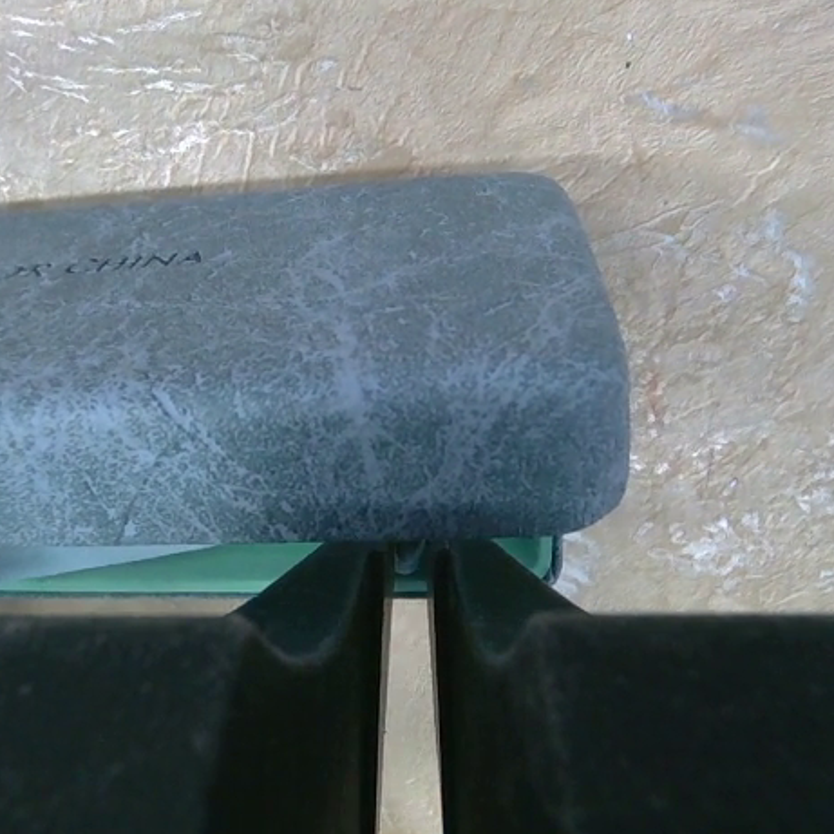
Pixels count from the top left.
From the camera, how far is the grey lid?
2.4 inches
